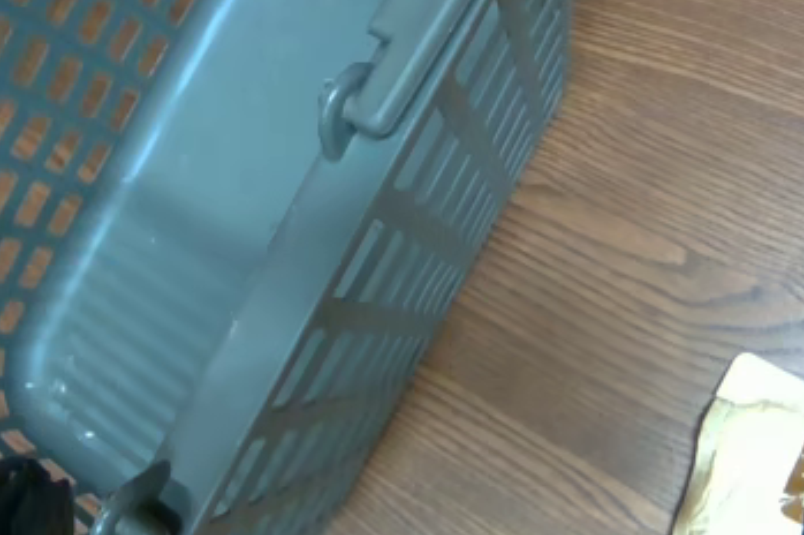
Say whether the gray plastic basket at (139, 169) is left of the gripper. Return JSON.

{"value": true}

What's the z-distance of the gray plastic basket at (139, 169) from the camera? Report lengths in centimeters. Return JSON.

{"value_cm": 47.3}

